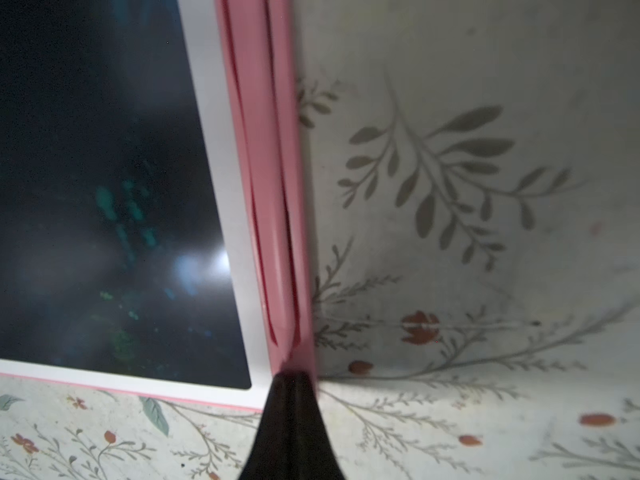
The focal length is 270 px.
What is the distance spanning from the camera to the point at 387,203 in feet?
0.238

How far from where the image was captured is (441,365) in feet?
0.300

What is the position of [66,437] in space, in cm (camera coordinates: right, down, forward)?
(-14.9, 10.8, 14.6)

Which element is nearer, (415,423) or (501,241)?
(501,241)

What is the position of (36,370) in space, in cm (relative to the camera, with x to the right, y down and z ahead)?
(-13.7, 5.9, 11.8)

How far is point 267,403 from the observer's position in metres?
0.078

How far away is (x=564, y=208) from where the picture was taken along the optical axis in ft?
0.225

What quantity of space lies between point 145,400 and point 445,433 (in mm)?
129

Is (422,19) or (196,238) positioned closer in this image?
(422,19)

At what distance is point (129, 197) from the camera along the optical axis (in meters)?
0.075

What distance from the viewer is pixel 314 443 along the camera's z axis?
6.5cm

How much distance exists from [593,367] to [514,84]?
78mm

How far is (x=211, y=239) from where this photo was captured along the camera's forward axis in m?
0.079

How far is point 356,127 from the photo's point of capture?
6.6 cm

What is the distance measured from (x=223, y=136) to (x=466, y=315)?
83 millimetres

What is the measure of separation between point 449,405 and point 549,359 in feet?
0.107

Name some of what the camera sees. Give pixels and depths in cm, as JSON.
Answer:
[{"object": "stylus", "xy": [276, 199], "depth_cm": 7.3}]

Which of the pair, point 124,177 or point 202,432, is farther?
point 202,432
